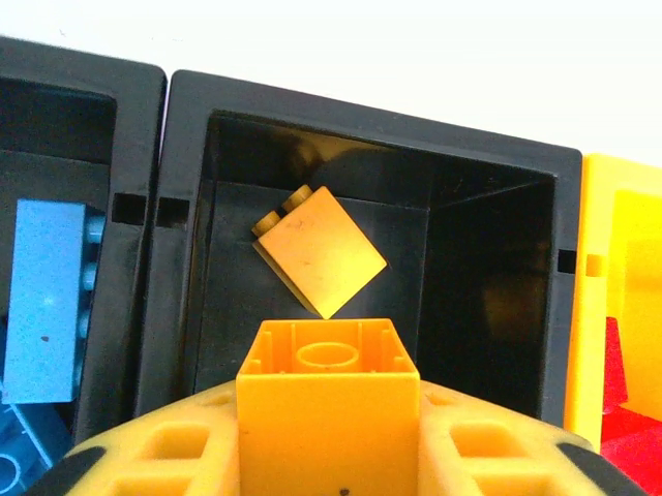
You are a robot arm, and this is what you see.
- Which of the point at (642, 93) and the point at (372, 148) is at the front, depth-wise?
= point at (372, 148)
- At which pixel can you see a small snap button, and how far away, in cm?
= No small snap button in this image.
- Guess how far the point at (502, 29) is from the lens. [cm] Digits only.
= 21.0
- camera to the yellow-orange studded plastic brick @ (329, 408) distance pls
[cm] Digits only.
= 6.8
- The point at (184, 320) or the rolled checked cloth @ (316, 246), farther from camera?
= Not visible.
